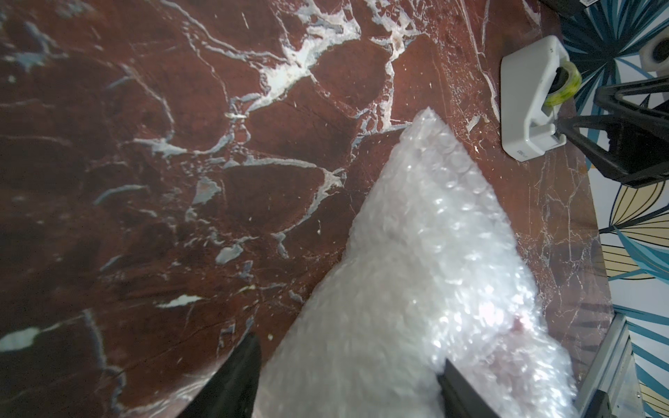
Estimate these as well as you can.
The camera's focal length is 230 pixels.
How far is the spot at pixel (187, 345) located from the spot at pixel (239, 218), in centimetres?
It comes to 6.0 centimetres.

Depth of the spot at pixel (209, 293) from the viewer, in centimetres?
Around 11.4 centimetres.

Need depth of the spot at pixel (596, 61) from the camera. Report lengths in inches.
It's roughly 17.1 inches from the lens.

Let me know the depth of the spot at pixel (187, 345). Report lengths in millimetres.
It's about 108 millimetres away.

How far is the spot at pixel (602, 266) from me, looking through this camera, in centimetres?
That's 43.5 centimetres.

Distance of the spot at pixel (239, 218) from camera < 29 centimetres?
Yes.

